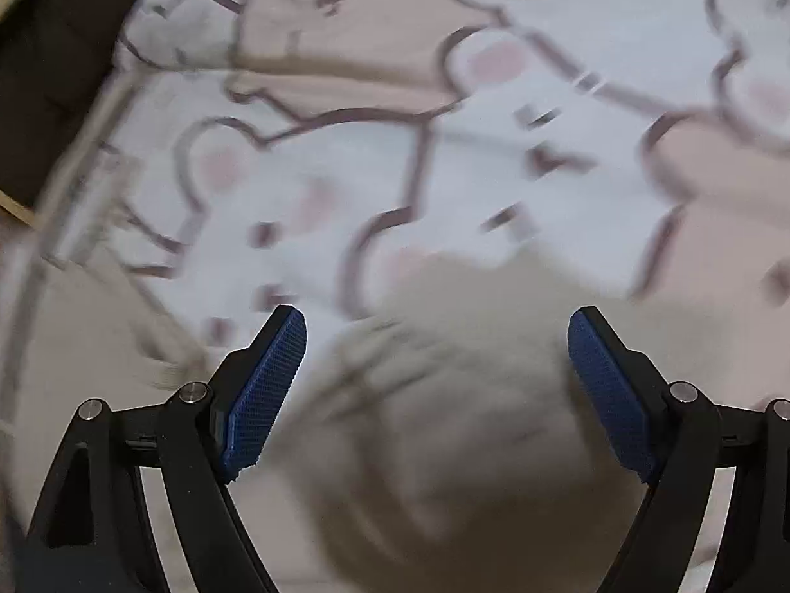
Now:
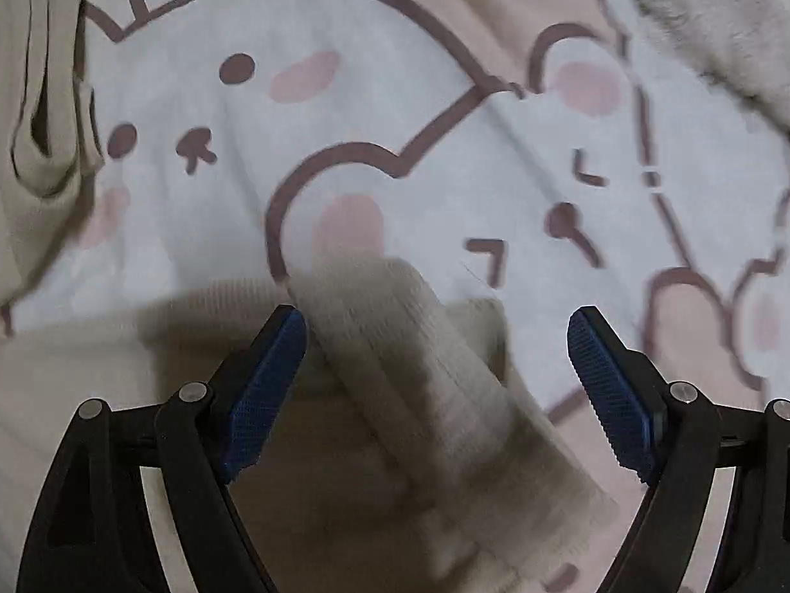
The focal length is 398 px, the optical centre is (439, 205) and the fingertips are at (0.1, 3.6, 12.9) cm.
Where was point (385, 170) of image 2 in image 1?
[400, 222]
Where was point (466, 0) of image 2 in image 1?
[374, 80]
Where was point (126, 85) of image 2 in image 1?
[198, 297]
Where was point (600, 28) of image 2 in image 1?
[475, 19]
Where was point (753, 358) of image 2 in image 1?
[780, 128]
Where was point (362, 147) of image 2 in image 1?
[374, 221]
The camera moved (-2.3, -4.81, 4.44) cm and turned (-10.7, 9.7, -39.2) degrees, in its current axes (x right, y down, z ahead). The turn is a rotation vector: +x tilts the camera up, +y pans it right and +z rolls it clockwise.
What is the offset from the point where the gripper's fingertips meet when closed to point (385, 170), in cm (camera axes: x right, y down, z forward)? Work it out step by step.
Match in image 1: (400, 222)
Lens distortion: small
Corrected for the turn = (400, 222) rotated by (10.7, -9.7, 39.2) degrees = (357, 99)
Disparity in y = 99 - 170 = -71 px
Pixels from centre = 99 - 205 = -106 px
Depth = (focal length * move down - pixels from centre * move ahead) / disparity = (398 * (-4.81) - (-106) * 4.44) / (-71) = (-1914.38 - (-470.64)) / (-71) = -1443.74 / (-71) = 20.3 cm
Right of the camera = (x - centre x) * depth / focal length = (385 - 439) * 20.3 / 398 = -2.8 cm
Down from the camera = (y - centre y) * depth / focal length = (170 - 205) * 20.3 / 398 = -1.8 cm
From the fingertips = (right, down, depth) - fingertips = (-2.8, -1.8, 20.3) - (0.1, 3.6, 12.9) = (-2.9, -5.4, 7.4) cm
Between the fingers? no
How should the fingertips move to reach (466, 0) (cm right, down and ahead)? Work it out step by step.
Match in image 1: (374, 80)
Lens distortion: too large to triangulate
Depth by eye ≈ 25.1 cm
Right of the camera ≈ 1.9 cm
Down from the camera ≈ -14.3 cm
From the fingertips = (right, down, depth) - fingertips = (1.9, -14.3, 25.1) - (0.1, 3.6, 12.9) = (1.8, -17.9, 12.2) cm
Between the fingers? no
